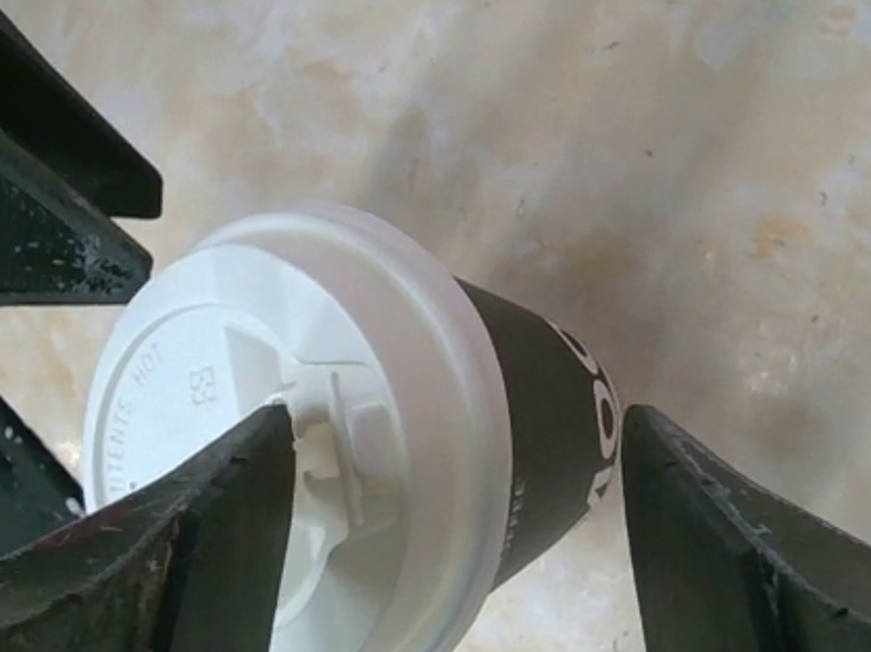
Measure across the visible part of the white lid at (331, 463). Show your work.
Real size ≈ 8.3 cm
Edge pixels: (165, 270), (469, 622)
Apparent size = sqrt((469 - 165)^2 + (622 - 270)^2) = 465 px
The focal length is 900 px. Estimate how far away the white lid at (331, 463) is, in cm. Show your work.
Distance from the camera = focal length * real size / apparent size = 900 * 8.3 / 465 = 16.1 cm
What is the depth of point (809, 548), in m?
0.088
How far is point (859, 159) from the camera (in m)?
0.227
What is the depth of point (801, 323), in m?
0.231
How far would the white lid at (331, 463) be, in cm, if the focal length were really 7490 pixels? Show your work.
Distance from the camera = focal length * real size / apparent size = 7490 * 8.3 / 465 = 133.7 cm
